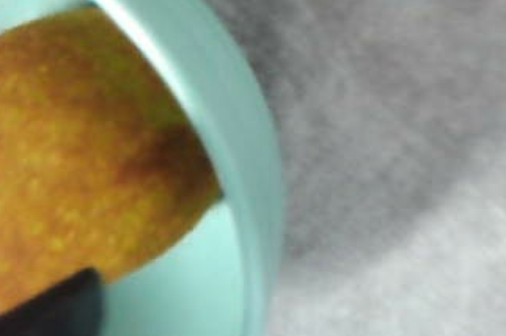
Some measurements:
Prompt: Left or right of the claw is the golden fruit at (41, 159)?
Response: It's left for the golden fruit at (41, 159).

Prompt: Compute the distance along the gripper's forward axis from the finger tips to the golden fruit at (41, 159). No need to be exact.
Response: Approx. 1 cm.

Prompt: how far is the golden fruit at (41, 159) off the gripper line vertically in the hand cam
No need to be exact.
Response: You need 2 cm up.

